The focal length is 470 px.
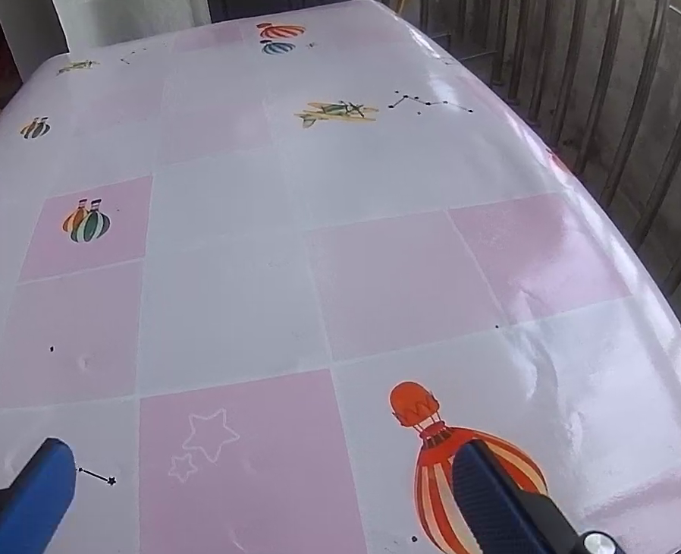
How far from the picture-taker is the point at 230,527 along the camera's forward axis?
0.169 m

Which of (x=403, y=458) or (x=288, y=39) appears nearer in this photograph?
(x=403, y=458)

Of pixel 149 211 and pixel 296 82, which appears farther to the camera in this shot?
pixel 296 82

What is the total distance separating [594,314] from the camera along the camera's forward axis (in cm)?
24.3

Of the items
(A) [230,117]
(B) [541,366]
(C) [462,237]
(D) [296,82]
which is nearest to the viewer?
(B) [541,366]

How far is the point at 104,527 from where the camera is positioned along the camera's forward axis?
163mm

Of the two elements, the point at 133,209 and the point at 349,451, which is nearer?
the point at 349,451

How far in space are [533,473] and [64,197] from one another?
0.372 metres

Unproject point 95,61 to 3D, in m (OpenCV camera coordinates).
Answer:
(-0.333, -0.319, 0.550)

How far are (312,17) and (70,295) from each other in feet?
1.819

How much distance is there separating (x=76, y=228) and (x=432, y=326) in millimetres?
252

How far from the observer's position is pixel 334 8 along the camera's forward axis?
65.2 centimetres

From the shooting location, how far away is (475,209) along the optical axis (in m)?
0.303

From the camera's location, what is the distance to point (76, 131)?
1.319 ft

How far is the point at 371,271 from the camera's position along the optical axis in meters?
0.268

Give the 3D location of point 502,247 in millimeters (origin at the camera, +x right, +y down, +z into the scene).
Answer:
(101, -19, 279)

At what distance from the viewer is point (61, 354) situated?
22.5 centimetres

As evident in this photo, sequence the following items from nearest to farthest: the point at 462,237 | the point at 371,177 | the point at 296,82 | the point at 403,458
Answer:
the point at 403,458 → the point at 462,237 → the point at 371,177 → the point at 296,82

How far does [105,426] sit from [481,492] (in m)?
0.180

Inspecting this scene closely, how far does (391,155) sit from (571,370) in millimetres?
204

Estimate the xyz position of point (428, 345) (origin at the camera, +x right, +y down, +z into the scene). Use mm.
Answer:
(45, 34, 233)

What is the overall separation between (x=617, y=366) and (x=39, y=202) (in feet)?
1.387

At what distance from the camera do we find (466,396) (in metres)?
0.213
